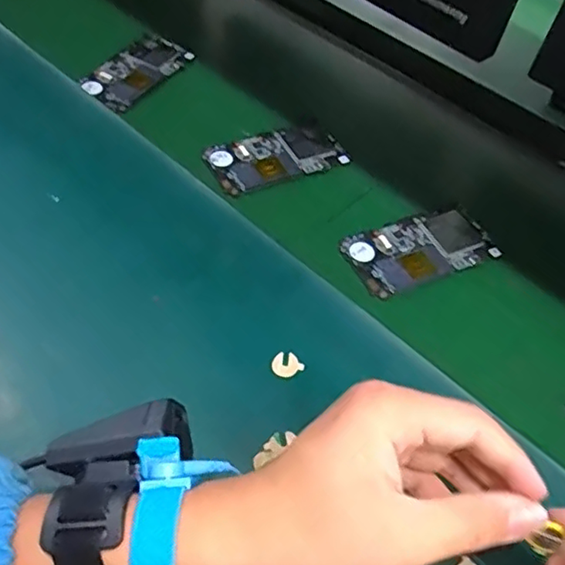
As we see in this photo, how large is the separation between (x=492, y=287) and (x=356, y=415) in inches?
10.09

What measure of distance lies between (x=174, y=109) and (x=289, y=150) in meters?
0.140

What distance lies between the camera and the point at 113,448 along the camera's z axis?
300mm

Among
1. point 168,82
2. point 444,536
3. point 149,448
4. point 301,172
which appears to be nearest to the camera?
point 444,536

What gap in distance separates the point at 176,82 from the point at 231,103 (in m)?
0.062

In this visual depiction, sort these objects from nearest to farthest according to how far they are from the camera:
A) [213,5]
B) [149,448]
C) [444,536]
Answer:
[444,536] < [149,448] < [213,5]

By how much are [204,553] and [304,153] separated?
0.384 metres

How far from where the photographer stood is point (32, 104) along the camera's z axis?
1.841ft

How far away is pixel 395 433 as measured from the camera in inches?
9.80

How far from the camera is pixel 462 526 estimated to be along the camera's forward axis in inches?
9.45

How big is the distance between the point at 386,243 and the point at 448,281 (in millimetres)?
59

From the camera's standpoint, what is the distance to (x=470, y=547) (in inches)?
9.49

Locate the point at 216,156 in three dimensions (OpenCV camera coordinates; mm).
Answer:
(-60, -114, 537)

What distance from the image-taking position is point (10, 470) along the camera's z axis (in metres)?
0.290

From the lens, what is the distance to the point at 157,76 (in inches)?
23.90

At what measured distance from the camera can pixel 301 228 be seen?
1.625ft

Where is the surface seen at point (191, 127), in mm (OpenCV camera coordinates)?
(-94, -159, 611)

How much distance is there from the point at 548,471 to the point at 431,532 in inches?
7.48

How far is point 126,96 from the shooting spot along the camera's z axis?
58.8cm

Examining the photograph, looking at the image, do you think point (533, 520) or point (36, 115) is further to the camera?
point (36, 115)

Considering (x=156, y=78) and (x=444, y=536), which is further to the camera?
(x=156, y=78)

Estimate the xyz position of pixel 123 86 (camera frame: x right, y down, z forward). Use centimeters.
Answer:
(-15.8, -19.5, 59.2)

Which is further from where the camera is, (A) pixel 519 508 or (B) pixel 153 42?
(B) pixel 153 42
